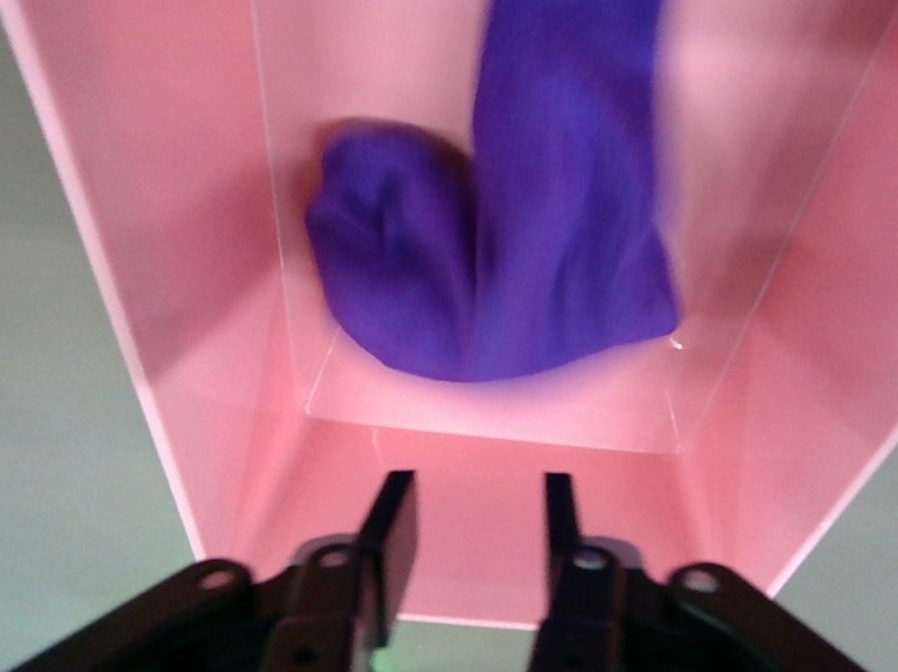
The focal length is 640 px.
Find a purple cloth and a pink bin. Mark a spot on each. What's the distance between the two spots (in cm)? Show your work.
Purple cloth: pixel (516, 265), depth: about 25.0 cm
Pink bin: pixel (855, 80), depth: about 23.7 cm
Gap across the image: about 14.4 cm
Depth gap = 25.0 - 23.7 = 1.3 cm
Straight-line distance = sqrt(gap across the image^2 + depth gap^2) = sqrt(14.4^2 + 1.3^2) = 14.5 cm
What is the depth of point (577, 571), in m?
0.114
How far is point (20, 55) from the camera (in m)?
0.130
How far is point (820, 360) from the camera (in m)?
0.247
